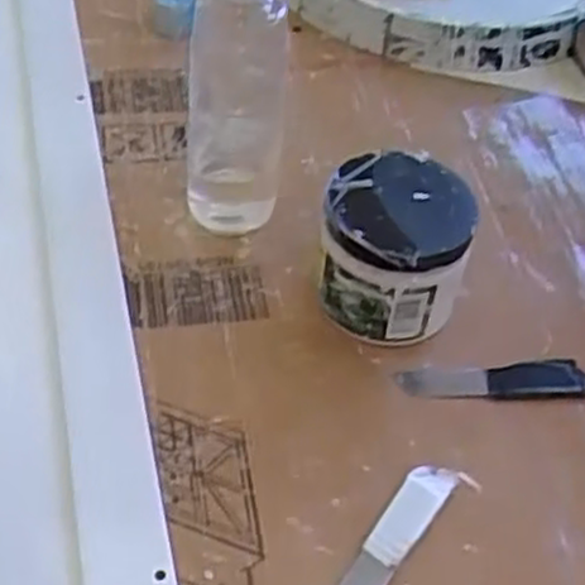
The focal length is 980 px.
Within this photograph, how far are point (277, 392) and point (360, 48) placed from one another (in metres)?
0.29

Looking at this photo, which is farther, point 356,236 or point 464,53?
point 464,53

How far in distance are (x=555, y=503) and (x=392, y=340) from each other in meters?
0.12

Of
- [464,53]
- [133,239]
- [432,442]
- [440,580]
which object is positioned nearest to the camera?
[440,580]

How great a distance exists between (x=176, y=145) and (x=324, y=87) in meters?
0.12

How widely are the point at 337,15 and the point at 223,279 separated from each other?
24.0 centimetres

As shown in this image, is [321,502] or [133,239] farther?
[133,239]

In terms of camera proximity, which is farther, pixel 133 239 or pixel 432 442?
pixel 133 239

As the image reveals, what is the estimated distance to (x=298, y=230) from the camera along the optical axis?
0.59m

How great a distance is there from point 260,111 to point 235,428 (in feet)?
0.62

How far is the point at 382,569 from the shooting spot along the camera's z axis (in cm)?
45.4

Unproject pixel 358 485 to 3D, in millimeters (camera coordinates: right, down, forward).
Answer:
(32, 95, 482)

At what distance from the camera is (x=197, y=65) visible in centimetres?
51.9

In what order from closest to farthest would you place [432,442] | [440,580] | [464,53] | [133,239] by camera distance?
[440,580], [432,442], [133,239], [464,53]

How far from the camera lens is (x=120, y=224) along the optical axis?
1.914ft

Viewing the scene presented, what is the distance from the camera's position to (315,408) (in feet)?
1.67

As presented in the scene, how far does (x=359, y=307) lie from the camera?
0.52 metres

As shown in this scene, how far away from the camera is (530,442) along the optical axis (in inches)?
19.86

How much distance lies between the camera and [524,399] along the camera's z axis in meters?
0.52

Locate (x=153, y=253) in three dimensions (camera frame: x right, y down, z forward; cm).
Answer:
(-8.2, -2.3, 57.5)

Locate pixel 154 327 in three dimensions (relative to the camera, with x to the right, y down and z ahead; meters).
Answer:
(-0.077, 0.020, 0.543)

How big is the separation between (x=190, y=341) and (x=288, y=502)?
0.373ft

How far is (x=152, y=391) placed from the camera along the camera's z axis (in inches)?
20.02
